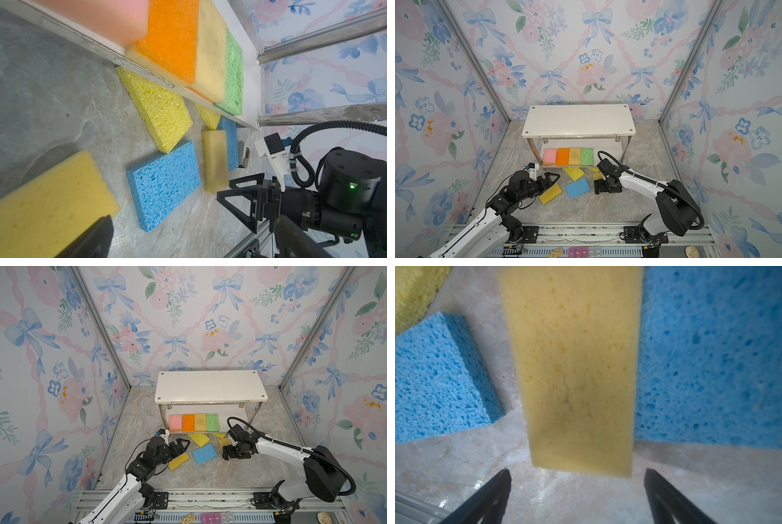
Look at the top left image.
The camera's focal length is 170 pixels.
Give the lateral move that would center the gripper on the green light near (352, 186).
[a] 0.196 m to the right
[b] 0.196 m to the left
a
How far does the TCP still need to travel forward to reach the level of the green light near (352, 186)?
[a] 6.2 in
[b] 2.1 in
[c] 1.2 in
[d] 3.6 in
d
